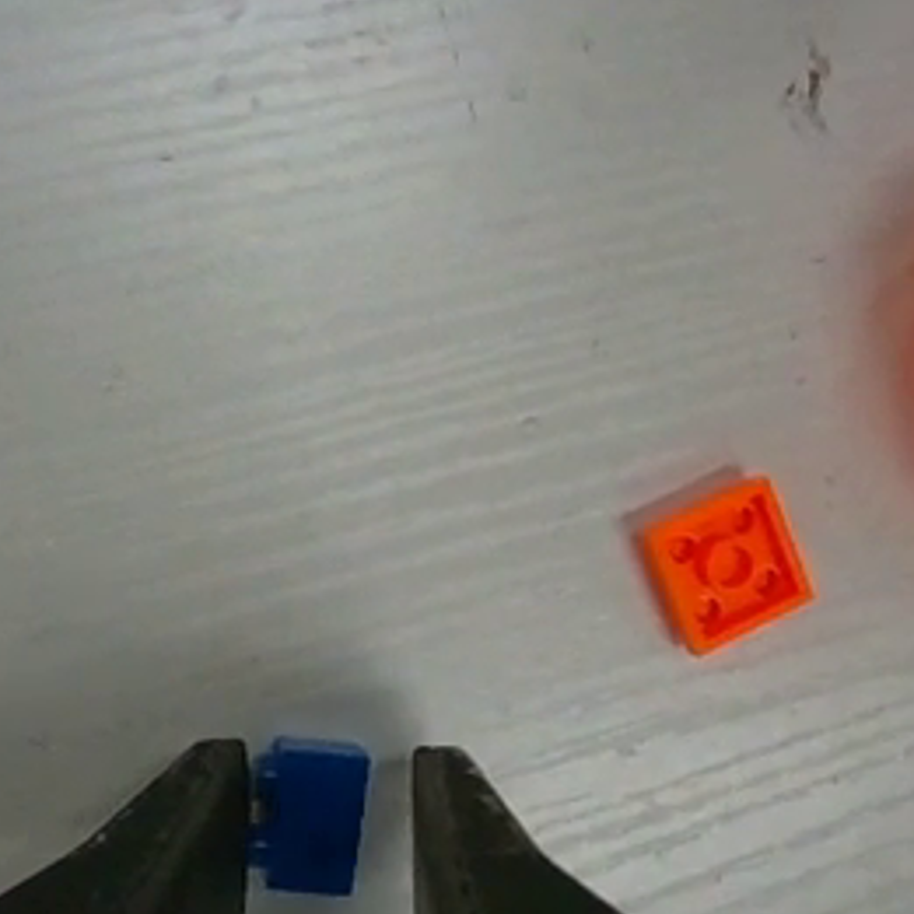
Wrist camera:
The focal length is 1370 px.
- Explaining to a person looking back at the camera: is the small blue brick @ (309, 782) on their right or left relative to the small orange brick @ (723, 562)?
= right
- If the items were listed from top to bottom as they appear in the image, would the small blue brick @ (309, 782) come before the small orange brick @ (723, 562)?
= no
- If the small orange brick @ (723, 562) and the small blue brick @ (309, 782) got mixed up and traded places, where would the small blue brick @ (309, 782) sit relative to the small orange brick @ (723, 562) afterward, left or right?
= right
